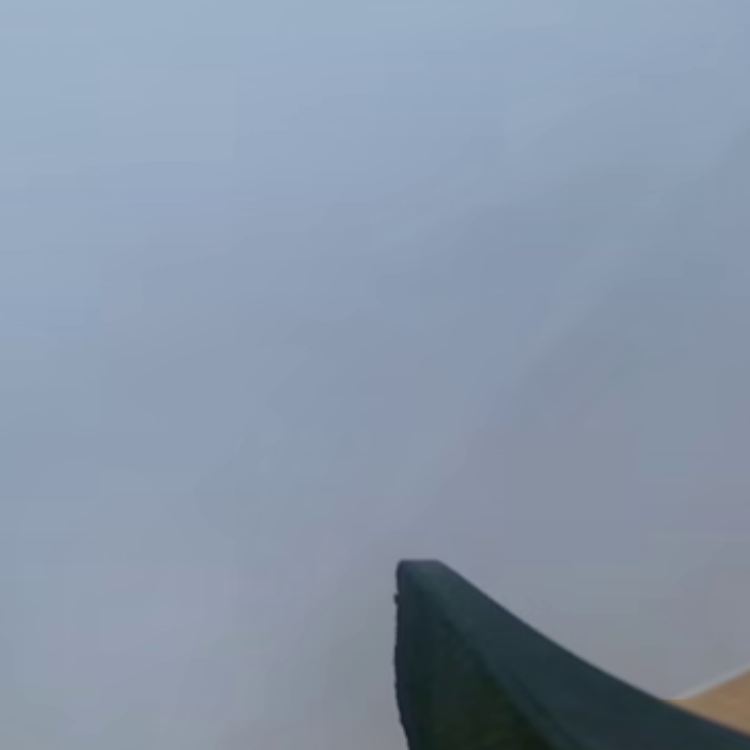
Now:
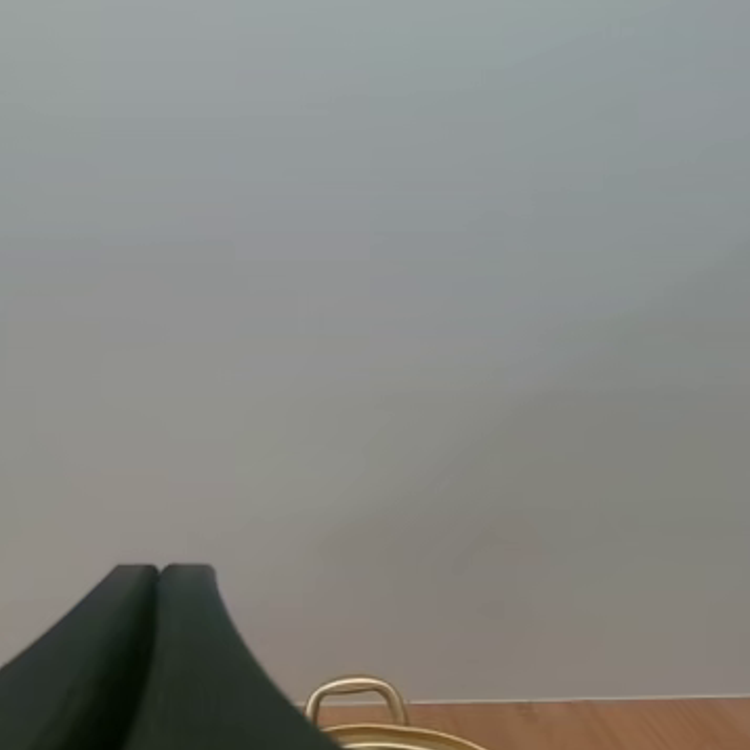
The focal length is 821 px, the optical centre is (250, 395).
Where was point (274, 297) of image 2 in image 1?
[96, 542]
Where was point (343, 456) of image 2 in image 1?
[235, 662]
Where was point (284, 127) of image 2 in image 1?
[38, 358]
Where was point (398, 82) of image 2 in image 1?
[162, 263]
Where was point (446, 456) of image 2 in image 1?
[347, 619]
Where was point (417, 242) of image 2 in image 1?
[244, 427]
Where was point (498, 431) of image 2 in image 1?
[395, 574]
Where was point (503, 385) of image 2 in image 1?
[386, 530]
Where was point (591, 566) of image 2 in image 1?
hidden
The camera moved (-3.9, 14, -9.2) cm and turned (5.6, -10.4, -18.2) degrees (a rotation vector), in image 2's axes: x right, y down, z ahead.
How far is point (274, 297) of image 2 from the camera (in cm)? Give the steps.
Same point in image 1: (96, 542)
Lens distortion: small
Without the rotation = (96, 542) rotated by (-5.6, 10.4, 18.2) degrees = (192, 589)
Parallax in y = 589 - 297 = 292 px
Pixels from centre = 589 - 395 = 194 px
Depth = (focal length * move down - pixels from centre * move ahead) / parallax = (821 * 14 - 194 * (-9.2)) / 292 = (11494 - (-1784.8)) / 292 = 13278.8 / 292 = 45.5 cm
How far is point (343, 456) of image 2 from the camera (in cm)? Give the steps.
Same point in image 1: (235, 662)
Lens distortion: small
Without the rotation = (235, 662) rotated by (-5.6, 10.4, 18.2) degrees = (285, 759)
Parallax in y = 759 - 456 = 303 px
Pixels from centre = 759 - 395 = 364 px
Depth = (focal length * move down - pixels from centre * move ahead) / parallax = (821 * 14 - 364 * (-9.2)) / 303 = (11494 - (-3348.8)) / 303 = 14842.8 / 303 = 49.0 cm
